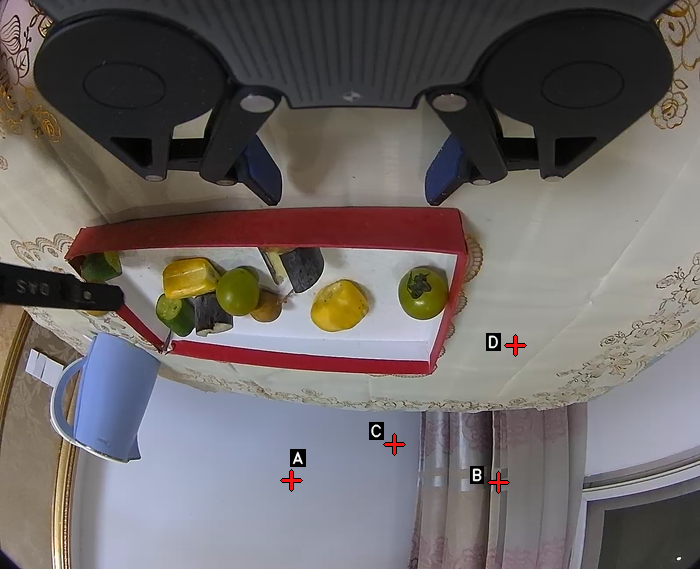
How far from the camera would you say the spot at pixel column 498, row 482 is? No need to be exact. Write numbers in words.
Sixty-eight centimetres
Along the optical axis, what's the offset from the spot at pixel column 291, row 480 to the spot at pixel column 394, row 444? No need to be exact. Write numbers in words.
Eighteen centimetres
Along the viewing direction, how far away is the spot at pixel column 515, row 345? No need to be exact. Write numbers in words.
Thirty-two centimetres
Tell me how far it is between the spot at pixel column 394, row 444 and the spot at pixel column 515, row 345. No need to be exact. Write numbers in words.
One hundred five centimetres
